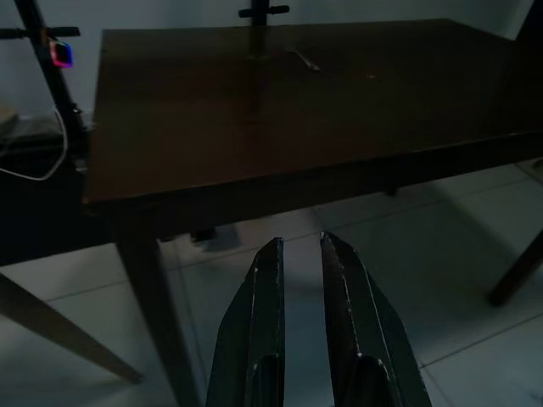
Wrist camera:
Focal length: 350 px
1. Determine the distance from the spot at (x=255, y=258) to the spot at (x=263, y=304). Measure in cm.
2.1
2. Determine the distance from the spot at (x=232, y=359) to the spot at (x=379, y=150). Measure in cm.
38.1
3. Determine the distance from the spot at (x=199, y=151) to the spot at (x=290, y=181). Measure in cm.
10.8
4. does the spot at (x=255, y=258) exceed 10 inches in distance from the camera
No.
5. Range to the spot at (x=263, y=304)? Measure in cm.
7.9
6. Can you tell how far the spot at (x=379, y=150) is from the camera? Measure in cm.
41.2
